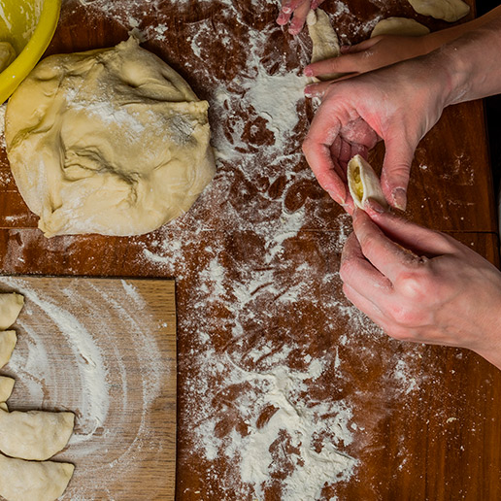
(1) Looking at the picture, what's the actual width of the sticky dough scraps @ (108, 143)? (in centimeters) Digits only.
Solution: 19.7
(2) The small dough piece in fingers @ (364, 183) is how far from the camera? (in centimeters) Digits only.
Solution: 75.7
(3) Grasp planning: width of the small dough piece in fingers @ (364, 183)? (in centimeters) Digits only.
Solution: 2.8
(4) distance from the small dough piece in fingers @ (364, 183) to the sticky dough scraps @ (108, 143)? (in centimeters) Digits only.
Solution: 23.5
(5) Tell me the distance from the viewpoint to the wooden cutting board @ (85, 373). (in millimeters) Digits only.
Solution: 855
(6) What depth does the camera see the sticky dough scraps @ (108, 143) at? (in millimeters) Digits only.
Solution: 836
